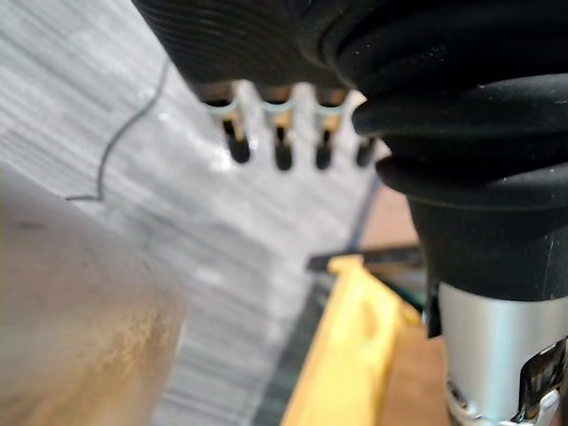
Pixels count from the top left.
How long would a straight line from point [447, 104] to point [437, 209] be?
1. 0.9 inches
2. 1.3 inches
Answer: 1
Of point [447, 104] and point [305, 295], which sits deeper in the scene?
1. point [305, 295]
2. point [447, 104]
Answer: 1
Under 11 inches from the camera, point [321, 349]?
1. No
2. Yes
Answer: 1
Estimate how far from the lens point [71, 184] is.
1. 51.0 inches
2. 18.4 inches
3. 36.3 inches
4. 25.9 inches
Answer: 2
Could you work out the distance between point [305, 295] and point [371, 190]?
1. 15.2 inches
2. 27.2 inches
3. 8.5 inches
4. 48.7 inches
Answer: 1
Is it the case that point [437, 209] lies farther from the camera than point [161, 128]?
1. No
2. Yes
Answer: 1
